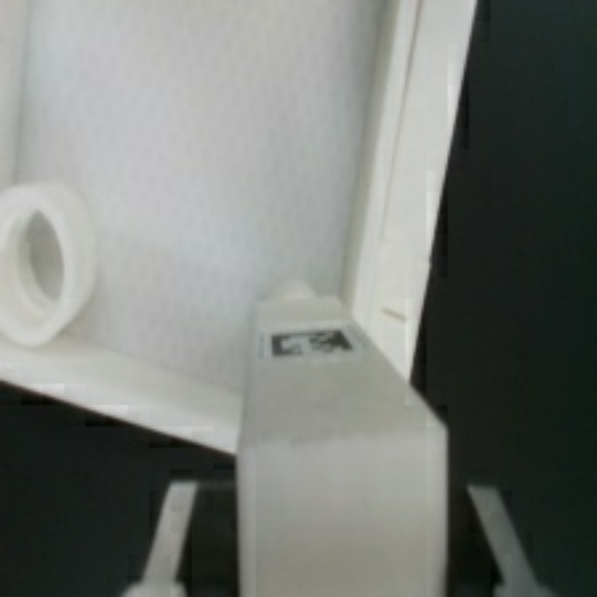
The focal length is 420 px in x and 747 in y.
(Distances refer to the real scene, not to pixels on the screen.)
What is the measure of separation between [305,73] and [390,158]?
0.045m

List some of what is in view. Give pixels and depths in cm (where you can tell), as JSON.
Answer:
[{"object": "leg", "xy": [334, 441]}, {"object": "round socket", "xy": [38, 259], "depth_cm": 17.7}, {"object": "tabletop", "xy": [201, 161], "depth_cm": 18.3}]

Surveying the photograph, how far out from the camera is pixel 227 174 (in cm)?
18.5

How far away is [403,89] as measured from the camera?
0.163 meters

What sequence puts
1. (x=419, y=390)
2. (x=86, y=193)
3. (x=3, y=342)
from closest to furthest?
(x=3, y=342)
(x=86, y=193)
(x=419, y=390)

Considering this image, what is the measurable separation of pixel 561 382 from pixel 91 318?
0.226 metres

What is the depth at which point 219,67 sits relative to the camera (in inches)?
7.07

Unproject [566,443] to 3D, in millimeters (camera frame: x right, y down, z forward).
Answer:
(137, 44, 219)

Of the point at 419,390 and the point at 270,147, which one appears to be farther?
the point at 419,390

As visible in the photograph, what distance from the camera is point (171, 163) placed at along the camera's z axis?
181 millimetres

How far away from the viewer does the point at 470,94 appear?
0.638 ft

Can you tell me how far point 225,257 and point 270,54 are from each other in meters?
0.053

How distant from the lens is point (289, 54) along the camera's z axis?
18.2cm

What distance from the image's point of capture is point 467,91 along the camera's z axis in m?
0.194

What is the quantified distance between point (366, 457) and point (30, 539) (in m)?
0.191

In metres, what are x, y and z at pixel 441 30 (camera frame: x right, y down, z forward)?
(0.053, -0.057, 0.163)

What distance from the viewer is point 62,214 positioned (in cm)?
15.6

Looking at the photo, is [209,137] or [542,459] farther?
[542,459]
